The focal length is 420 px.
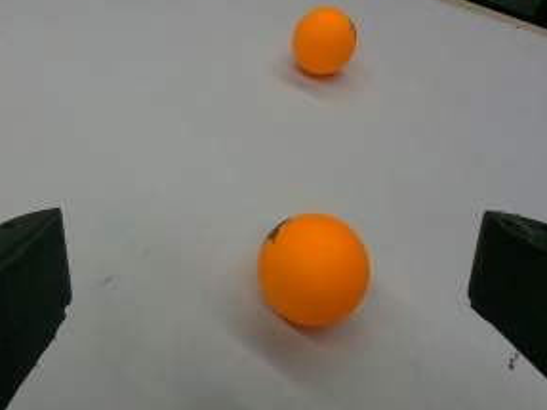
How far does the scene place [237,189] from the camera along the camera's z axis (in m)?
0.201

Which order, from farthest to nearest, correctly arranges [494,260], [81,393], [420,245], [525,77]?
[525,77], [420,245], [81,393], [494,260]

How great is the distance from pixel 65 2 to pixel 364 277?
0.291 m

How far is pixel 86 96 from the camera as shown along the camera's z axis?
22.6 cm

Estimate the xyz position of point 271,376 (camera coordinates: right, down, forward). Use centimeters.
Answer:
(-0.1, 6.1, 14.8)

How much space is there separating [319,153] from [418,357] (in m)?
0.111

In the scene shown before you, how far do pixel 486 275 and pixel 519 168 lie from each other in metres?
0.190

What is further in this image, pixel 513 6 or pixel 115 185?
pixel 513 6

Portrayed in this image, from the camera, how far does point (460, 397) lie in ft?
0.514

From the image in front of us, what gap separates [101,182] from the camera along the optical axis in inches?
7.43

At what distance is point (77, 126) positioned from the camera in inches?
8.23

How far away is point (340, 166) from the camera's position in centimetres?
22.3

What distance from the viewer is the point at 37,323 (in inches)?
2.74

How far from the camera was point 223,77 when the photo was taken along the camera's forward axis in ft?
0.848

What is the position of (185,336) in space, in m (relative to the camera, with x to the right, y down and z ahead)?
(-0.032, 0.048, 0.151)

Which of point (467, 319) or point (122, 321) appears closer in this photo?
point (122, 321)

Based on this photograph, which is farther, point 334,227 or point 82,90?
point 82,90

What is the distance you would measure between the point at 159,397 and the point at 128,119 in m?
0.145

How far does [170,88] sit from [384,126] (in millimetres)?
129

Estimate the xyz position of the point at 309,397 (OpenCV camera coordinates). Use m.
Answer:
(0.012, 0.067, 0.146)

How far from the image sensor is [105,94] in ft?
0.755

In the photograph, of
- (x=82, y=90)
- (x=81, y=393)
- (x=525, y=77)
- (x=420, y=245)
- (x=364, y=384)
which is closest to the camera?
(x=81, y=393)

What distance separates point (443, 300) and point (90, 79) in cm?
22.0
